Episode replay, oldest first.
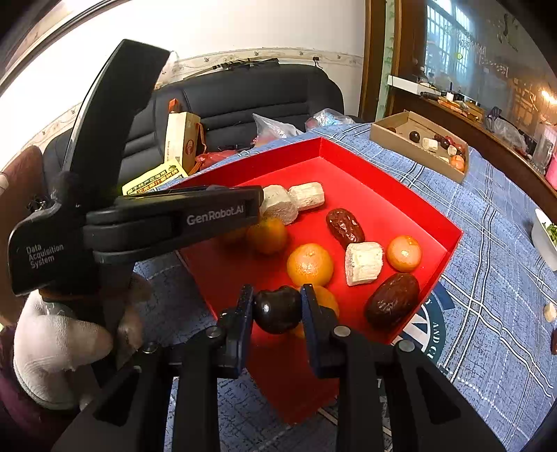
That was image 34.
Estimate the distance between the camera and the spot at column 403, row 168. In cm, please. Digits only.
30.1
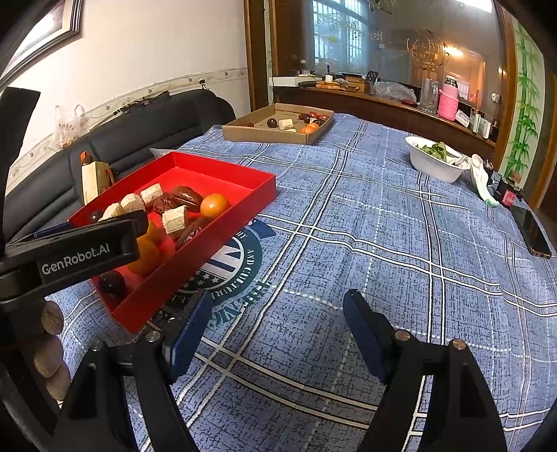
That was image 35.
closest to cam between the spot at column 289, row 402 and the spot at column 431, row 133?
spot at column 289, row 402
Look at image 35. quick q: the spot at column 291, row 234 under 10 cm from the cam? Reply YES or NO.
NO
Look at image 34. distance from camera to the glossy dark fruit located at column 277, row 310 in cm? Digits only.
10.4
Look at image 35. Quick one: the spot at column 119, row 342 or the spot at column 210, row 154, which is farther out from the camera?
spot at column 210, row 154
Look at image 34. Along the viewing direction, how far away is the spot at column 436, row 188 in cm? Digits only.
26.4
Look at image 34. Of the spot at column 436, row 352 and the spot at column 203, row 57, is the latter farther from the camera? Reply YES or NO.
YES
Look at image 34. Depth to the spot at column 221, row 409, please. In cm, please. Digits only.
9.9
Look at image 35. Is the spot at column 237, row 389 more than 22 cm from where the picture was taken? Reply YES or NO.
NO
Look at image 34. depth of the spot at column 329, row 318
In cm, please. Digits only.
8.5
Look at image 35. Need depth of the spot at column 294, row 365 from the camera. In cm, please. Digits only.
12.6
